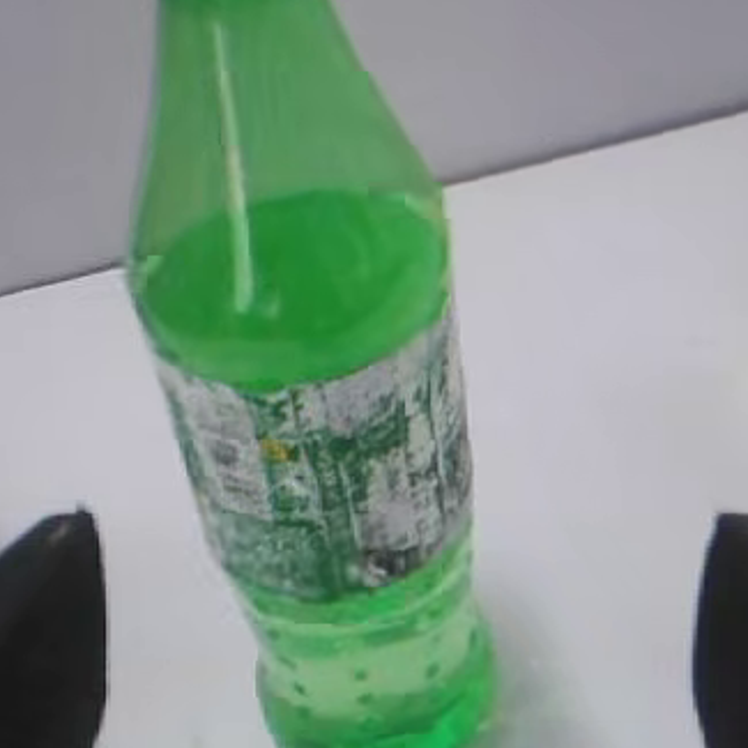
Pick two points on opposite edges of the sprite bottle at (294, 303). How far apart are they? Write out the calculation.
Real size: about 6.1 cm
Edges: (139, 320), (452, 287)
Size in pixels = sqrt((452 - 139)^2 + (320 - 287)^2) = 315 px
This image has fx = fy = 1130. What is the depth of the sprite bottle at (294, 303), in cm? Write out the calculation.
Distance from the camera = focal length * real size / size in pixels = 1130 * 6.1 / 315 = 21.9 cm
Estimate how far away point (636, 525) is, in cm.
36.4
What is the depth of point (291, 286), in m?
0.200
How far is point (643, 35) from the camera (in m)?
0.522
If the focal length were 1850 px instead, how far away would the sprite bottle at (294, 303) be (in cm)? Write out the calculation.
Distance from the camera = focal length * real size / size in pixels = 1850 * 6.1 / 315 = 35.8 cm
